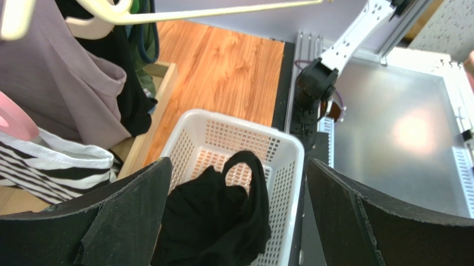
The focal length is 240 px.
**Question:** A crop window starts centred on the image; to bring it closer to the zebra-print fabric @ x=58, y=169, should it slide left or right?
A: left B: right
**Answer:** A: left

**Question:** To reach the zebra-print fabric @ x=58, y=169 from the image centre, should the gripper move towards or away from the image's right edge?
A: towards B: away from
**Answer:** B: away from

